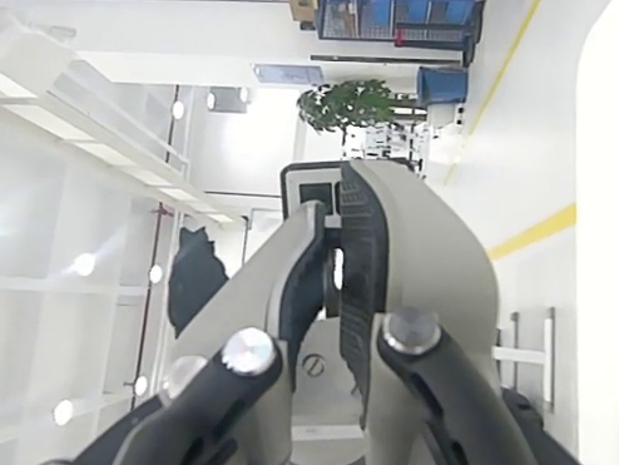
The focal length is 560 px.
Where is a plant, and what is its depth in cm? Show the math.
Position in the image: (343, 104)
Endpoints: (300, 112), (394, 97)
Apparent size = √((394 - 300)² + (112 - 97)²) = 95 px
True size ≈ 105.4 cm
Distance = focal length × true size / apparent size = 560 × 105.4 / 95 = 621.3 cm
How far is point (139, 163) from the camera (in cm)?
686.2
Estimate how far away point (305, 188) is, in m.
0.274
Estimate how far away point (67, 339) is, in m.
6.429
